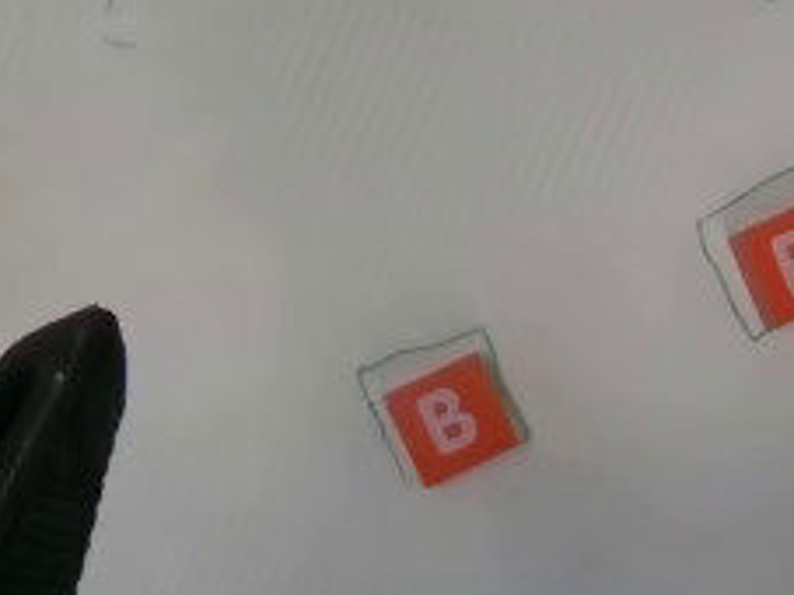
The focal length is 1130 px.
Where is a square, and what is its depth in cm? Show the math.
Location: (438, 393)
Opposite edges: (386, 433), (500, 380)
Size in the image = √((500 − 386)² + (433 − 380)²) = 126 px
True size ≈ 3.5 cm
Distance = focal length × true size ÷ size in the image = 1130 × 3.5 ÷ 126 = 31.4 cm
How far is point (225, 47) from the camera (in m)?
0.328
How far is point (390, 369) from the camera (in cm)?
33.2
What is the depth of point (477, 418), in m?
0.319
